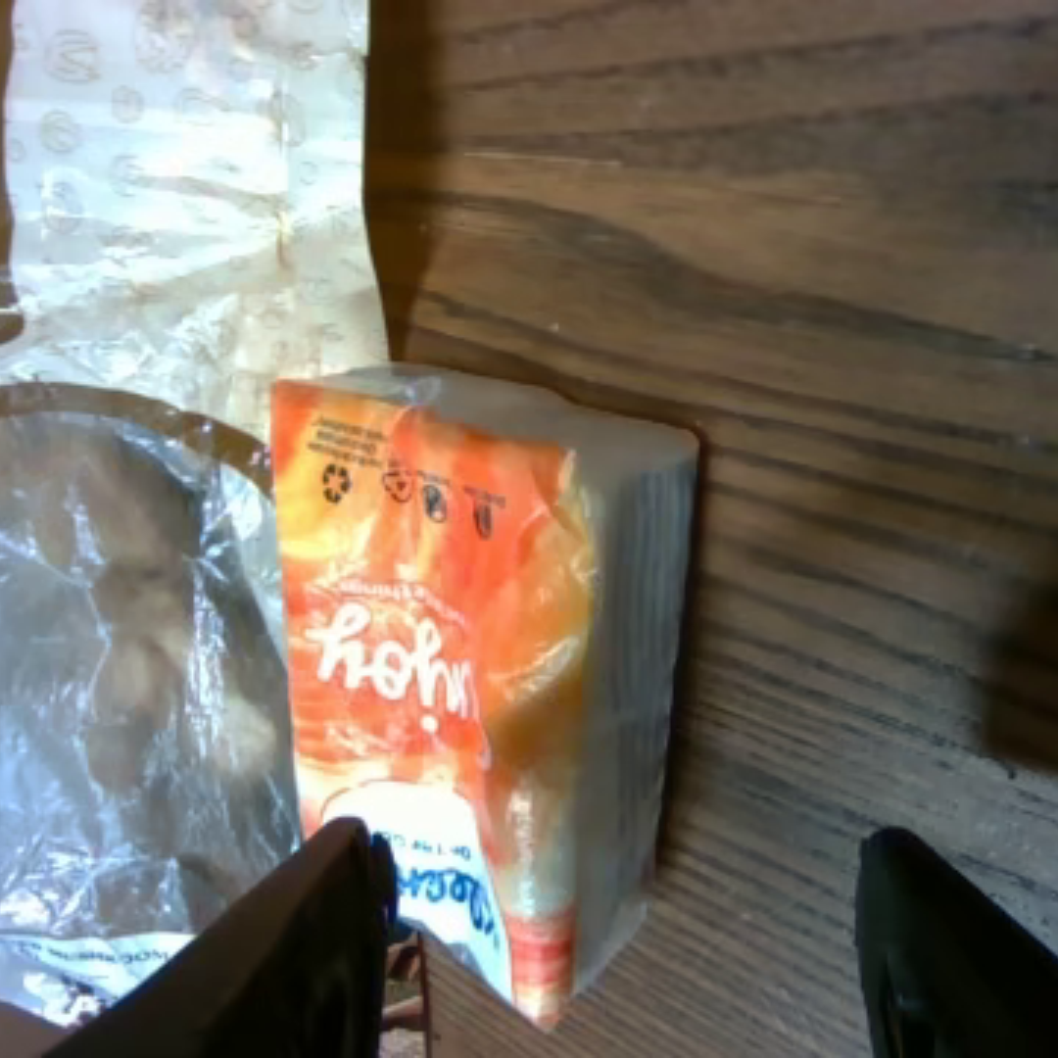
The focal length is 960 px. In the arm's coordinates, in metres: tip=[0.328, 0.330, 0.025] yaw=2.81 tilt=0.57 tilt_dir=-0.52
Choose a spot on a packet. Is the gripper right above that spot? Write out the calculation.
Packet: pixel (486, 504)
Spot straight below the gripper: (778, 734)
Gap right in the picture ≈ -0.023 m
Gap up in the picture ≈ 0.033 m
Picture right, in the arm's axes = (cos(yaw), sin(yaw)) = (cos(2.81), sin(2.81)) = (-0.946, 0.326)
Picture up, in the arm's axes = (-sin(yaw), cos(yaw)) = (-0.326, -0.946)
Move = gap right × picture right + gap up × picture up = -0.023 × (-0.946, 0.326) + 0.033 × (-0.326, -0.946) = (0.011, -0.039) m
Goal = tip + move = (0.328, 0.330) + (0.011, -0.039) = (0.339, 0.291) m
Distance to move = √(0.011² + (-0.039)²) = 0.041 m
Lined up (within 0.02 m)? 0.041 ≥ 0.02, so no
